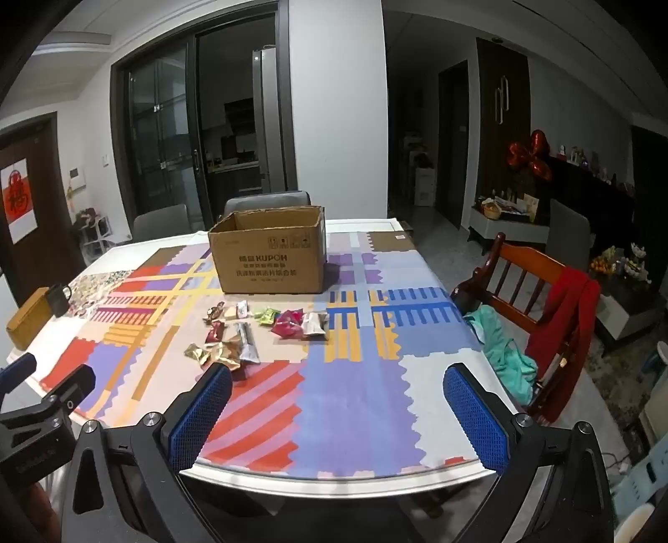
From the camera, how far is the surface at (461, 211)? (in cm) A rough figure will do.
270 centimetres

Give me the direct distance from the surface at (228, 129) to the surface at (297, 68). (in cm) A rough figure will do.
271 centimetres

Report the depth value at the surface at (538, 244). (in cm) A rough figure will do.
217 centimetres

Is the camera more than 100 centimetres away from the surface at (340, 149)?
yes

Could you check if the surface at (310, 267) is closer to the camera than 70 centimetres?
yes

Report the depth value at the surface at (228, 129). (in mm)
3166 millimetres

